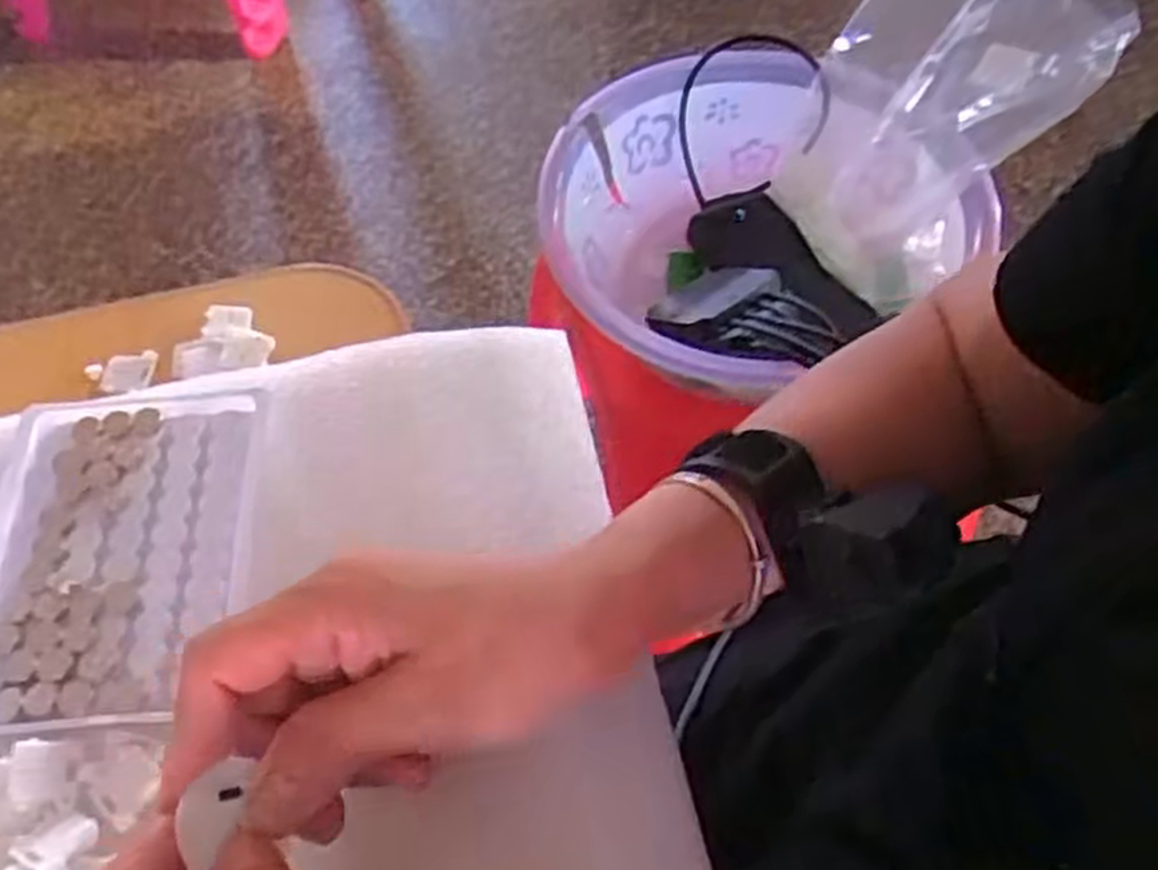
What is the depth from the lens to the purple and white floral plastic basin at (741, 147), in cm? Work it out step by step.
Edges: (679, 378), (987, 175)
Real size across the view: about 25.8 cm
Apparent size = sqrt((987 - 679)^2 + (378 - 175)^2) = 369 px
Focal length: about 1020 px
Distance = focal length * real size / apparent size = 1020 * 25.8 / 369 = 71.3 cm
